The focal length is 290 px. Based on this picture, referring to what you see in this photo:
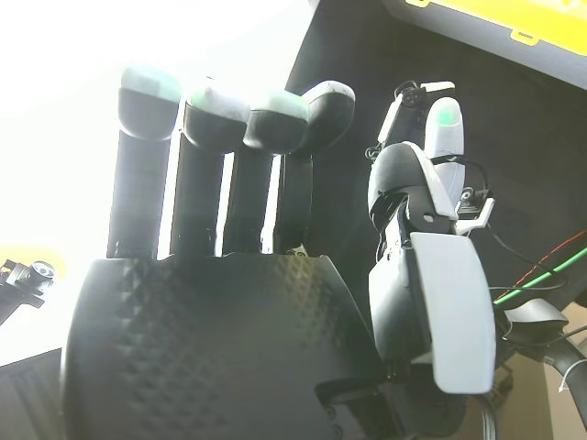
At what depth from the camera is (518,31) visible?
27.9 cm
